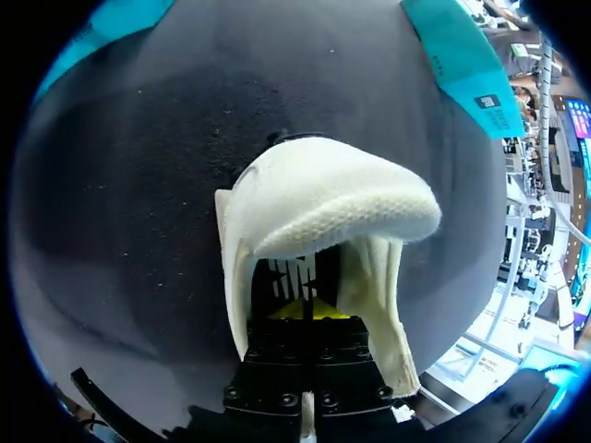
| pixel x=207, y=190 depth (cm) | 12.4 |
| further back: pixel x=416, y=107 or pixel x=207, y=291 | pixel x=416, y=107 |
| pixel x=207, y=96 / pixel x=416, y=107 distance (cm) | 24.2 |
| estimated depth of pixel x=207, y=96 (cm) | 11.0 |
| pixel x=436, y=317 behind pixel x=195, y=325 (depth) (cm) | 15.4 |
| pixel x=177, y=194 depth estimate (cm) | 11.6 |
